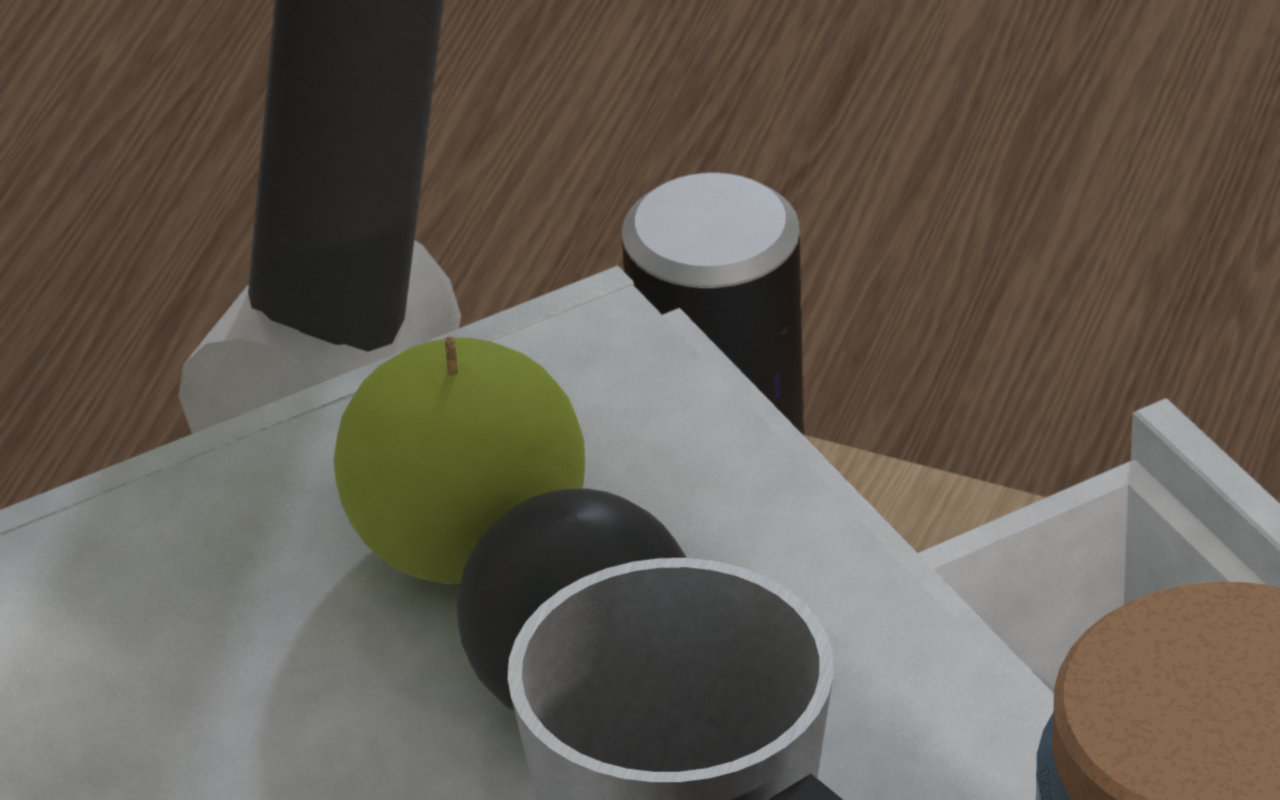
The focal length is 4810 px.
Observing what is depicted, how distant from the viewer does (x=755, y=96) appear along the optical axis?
109.06 inches

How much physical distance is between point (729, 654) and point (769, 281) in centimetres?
36.4

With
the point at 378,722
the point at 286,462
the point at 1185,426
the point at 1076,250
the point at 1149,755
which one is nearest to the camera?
the point at 1149,755

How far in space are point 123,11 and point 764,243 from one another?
4.883 ft

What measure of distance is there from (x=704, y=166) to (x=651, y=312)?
1.462 meters

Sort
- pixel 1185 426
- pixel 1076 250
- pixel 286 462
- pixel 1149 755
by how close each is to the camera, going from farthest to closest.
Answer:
pixel 1076 250, pixel 1185 426, pixel 286 462, pixel 1149 755

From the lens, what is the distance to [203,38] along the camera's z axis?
9.299 ft

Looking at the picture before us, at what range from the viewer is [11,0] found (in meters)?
2.872

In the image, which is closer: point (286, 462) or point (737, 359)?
point (286, 462)

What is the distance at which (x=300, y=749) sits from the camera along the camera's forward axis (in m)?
1.143

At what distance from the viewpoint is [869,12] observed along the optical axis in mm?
2829

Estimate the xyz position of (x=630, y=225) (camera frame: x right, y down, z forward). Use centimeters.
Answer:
(-0.3, -5.2, 143.3)

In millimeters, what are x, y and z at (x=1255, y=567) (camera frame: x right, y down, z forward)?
(176, 48, 1373)

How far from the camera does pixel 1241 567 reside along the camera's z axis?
1.377 meters

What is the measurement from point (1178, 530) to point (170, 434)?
4.062 feet

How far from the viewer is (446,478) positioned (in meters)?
1.147

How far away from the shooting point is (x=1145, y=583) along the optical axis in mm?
1419

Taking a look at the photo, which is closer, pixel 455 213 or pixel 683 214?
pixel 683 214

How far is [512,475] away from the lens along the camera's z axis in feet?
3.773

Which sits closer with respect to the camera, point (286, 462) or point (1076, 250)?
point (286, 462)

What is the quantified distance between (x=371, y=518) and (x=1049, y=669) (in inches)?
13.30

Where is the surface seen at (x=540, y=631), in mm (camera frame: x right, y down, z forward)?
(-22, 50, 1049)

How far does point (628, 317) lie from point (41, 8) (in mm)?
1654
